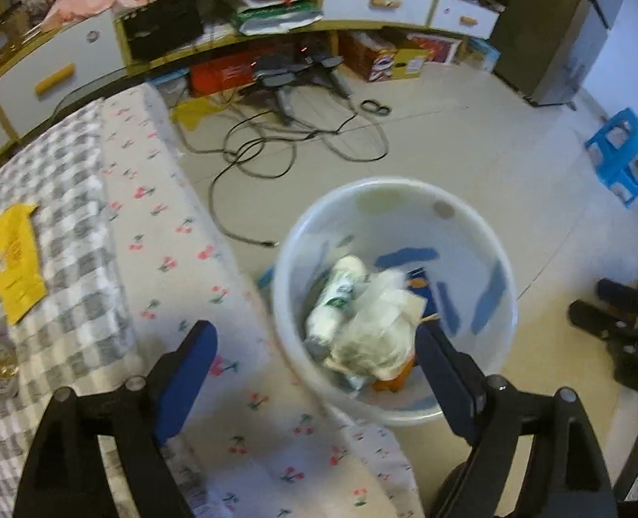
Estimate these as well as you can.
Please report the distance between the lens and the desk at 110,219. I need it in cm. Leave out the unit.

17.5

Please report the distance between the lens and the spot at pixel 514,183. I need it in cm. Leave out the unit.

69.0

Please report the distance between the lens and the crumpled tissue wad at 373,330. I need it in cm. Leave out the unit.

21.8

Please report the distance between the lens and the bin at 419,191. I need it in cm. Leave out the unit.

21.9

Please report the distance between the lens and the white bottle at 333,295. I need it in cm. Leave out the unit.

26.8

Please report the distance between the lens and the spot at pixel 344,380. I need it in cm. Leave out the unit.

25.6

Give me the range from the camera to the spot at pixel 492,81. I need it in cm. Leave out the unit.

103.8

